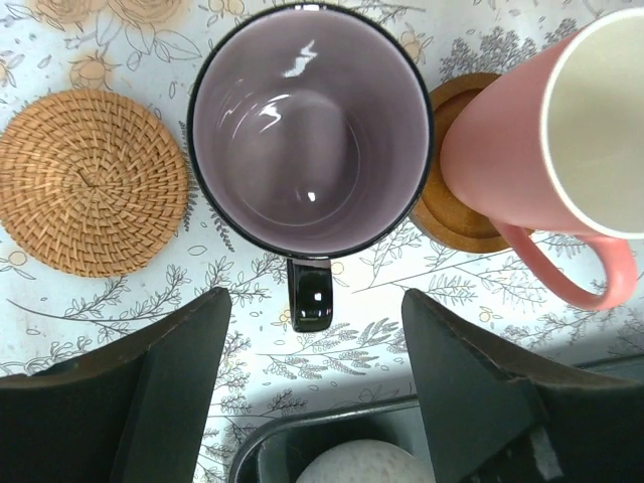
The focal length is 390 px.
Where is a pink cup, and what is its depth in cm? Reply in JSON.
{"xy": [541, 153], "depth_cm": 13.4}
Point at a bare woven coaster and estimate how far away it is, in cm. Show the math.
Position in the image: (95, 176)
Endpoints: (93, 90), (93, 276)
Size in the image = 276 − 90 = 186 px
Actual size ≈ 9.8 cm
Depth = focal length × actual size / size in the image = 390 × 9.8 / 186 = 20.5 cm
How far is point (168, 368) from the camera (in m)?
0.093
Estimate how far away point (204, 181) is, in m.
0.132
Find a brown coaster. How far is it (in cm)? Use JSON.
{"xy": [439, 215], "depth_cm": 23.8}
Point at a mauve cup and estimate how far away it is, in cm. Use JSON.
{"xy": [309, 113], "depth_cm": 21.6}
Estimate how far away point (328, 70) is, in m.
0.177
